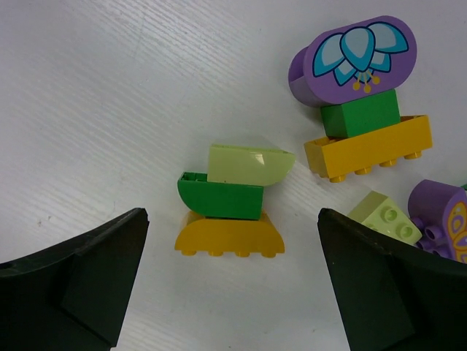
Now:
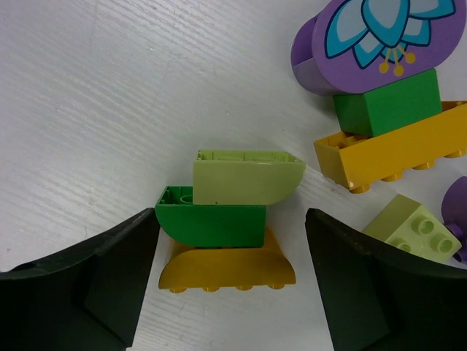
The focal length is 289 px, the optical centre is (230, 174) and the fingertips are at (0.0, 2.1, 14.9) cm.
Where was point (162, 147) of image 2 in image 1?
[182, 140]
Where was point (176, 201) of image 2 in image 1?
[193, 180]
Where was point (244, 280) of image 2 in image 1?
[243, 247]
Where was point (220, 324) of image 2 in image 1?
[220, 288]
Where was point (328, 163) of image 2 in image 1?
[314, 160]
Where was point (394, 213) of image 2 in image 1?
[367, 205]
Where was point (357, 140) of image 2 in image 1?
[336, 141]
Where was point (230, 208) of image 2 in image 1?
[235, 185]
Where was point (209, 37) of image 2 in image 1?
[225, 57]
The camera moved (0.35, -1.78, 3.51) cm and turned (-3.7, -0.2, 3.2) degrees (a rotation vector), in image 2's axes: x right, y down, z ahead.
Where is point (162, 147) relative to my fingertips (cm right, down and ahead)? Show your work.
Match in image 1: (182, 140)
Lens distortion: small
Without the rotation = (182, 140) rotated by (3.7, 0.2, -3.2) degrees = (180, 124)
Parallax in y = 124 - 147 = -23 px
Pixels from centre = 124 - 174 = -50 px
Depth = (focal length × move down - pixels from centre × move ahead) / parallax = (289 × (-1.78) - (-50) × 3.51) / (-23) = (-514.42 - (-175.5)) / (-23) = -338.92 / (-23) = 14.7 cm
Right of the camera = (x - centre x) × depth / focal length = (162 - 230) × 14.7 / 289 = -3.5 cm
Down from the camera = (y - centre y) × depth / focal length = (147 - 174) × 14.7 / 289 = -1.4 cm
From the fingertips = (right, down, depth) - fingertips = (-3.5, -1.4, 14.7) - (0.0, 2.1, 14.9) = (-3.5, -3.5, -0.2) cm
Between the fingers? no
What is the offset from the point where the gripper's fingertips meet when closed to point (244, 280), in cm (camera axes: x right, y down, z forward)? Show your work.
Match in image 1: (243, 247)
Lens distortion: small
Without the rotation = (243, 247) rotated by (3.7, 0.2, -3.2) degrees = (247, 227)
Parallax in y = 227 - 280 = -53 px
Pixels from centre = 227 - 174 = 53 px
Depth = (focal length × move down - pixels from centre × move ahead) / parallax = (289 × (-1.78) - 53 × 3.51) / (-53) = (-514.42 - 186.03) / (-53) = -700.45 / (-53) = 13.2 cm
Right of the camera = (x - centre x) × depth / focal length = (244 - 230) × 13.2 / 289 = 0.6 cm
Down from the camera = (y - centre y) × depth / focal length = (280 - 174) × 13.2 / 289 = 4.8 cm
From the fingertips = (right, down, depth) - fingertips = (0.6, 4.8, 13.2) - (0.0, 2.1, 14.9) = (0.6, 2.7, -1.7) cm
Between the fingers? maybe
